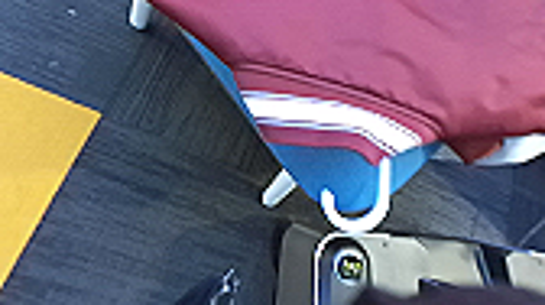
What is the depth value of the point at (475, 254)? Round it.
25 in
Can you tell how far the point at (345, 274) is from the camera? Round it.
20 in
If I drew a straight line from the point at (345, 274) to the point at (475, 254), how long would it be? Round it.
14 in
